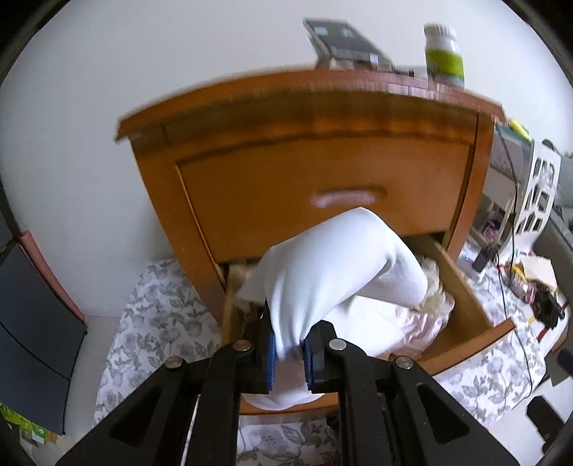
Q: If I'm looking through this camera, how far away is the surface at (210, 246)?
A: Roughly 28.2cm
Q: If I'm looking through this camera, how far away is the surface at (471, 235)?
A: Roughly 64.9cm
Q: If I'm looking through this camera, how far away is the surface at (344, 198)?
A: Roughly 25.4cm
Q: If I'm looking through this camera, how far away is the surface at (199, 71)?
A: Roughly 39.7cm
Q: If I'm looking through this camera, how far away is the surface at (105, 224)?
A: Roughly 65.4cm
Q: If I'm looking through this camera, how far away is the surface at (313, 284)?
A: Roughly 9.2cm
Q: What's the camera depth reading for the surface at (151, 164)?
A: Roughly 19.6cm
